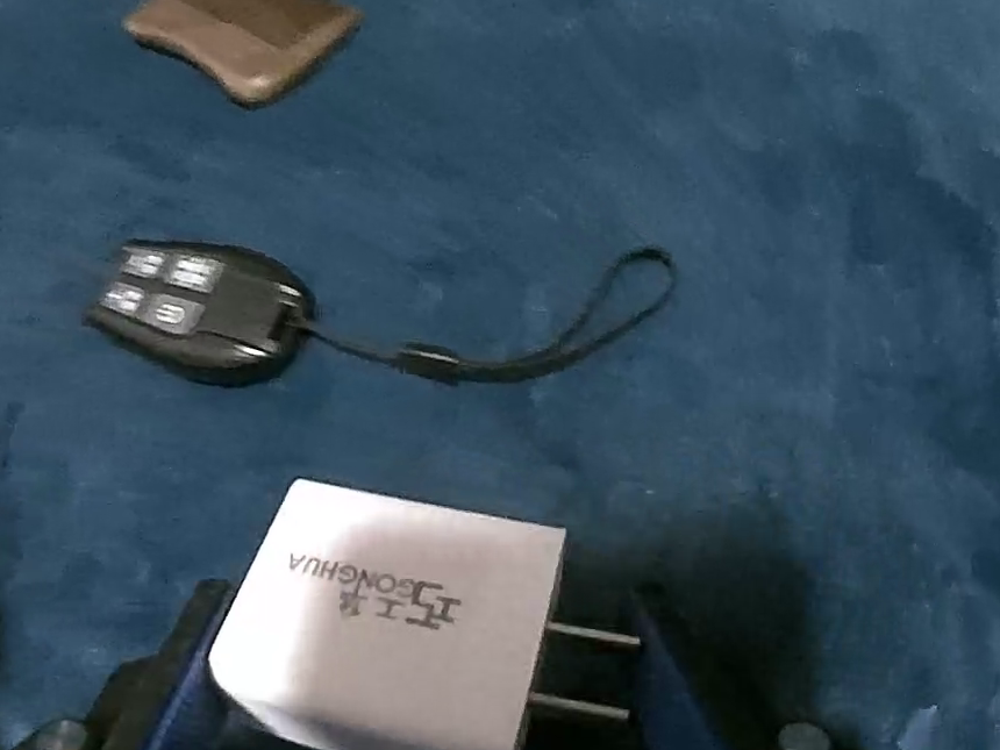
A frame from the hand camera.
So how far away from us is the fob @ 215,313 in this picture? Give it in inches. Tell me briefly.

The fob @ 215,313 sits 7 in from the camera.

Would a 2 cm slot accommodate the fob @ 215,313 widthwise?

no

